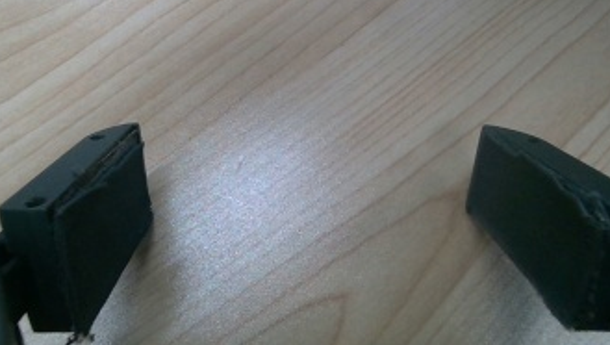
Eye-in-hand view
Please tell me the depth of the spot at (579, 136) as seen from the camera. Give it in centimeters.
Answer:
11.9 cm.
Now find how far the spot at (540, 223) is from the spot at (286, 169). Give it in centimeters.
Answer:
That's roughly 5.9 cm.
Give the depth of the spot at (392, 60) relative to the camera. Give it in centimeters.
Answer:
12.4 cm, roughly.
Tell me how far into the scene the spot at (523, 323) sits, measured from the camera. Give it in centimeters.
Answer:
It's roughly 9.8 cm from the lens.
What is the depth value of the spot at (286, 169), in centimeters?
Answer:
Looks like 10.8 cm.
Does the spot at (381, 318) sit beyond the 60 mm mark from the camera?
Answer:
Yes.
